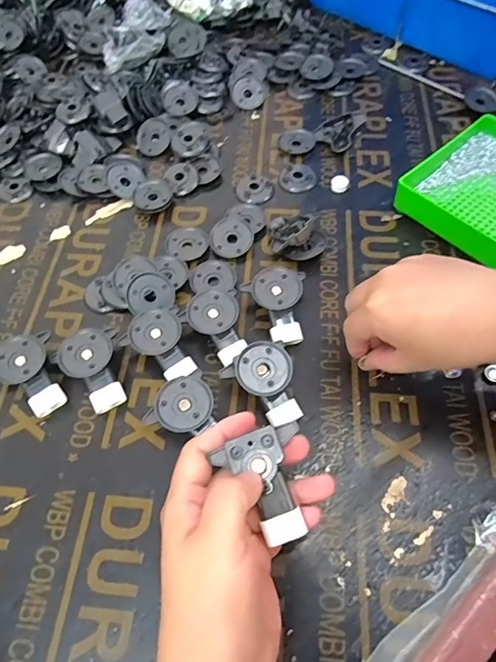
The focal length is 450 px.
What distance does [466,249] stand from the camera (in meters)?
0.411

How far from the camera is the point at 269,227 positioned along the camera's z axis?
0.455 m

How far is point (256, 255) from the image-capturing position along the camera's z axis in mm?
441

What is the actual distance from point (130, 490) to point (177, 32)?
0.609 meters

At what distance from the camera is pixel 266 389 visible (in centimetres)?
34.2

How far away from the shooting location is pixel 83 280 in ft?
1.436

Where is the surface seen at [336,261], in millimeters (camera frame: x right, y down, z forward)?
(85, -67, 432)

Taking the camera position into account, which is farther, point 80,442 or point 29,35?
point 29,35

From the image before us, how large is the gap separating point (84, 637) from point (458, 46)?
0.728 metres

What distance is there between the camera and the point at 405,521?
1.027 feet

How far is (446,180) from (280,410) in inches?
11.97

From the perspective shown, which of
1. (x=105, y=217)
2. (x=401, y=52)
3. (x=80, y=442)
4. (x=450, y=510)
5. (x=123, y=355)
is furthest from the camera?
(x=401, y=52)

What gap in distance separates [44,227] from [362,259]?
0.333 m

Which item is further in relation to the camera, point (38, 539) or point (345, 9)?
point (345, 9)

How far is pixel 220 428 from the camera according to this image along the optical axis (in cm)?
28.7

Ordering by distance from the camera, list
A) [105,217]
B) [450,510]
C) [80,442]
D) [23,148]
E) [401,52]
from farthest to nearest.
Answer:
1. [401,52]
2. [23,148]
3. [105,217]
4. [80,442]
5. [450,510]

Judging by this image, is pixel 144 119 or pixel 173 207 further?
pixel 144 119

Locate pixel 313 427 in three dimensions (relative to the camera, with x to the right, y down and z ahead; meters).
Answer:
(0.052, 0.076, 0.352)

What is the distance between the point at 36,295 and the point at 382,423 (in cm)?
33.7

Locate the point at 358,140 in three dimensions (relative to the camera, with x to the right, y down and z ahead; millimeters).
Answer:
(129, -223, 522)

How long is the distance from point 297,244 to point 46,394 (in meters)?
0.257

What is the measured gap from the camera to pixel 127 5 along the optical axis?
0.630 meters

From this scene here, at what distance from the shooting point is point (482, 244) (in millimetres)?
395
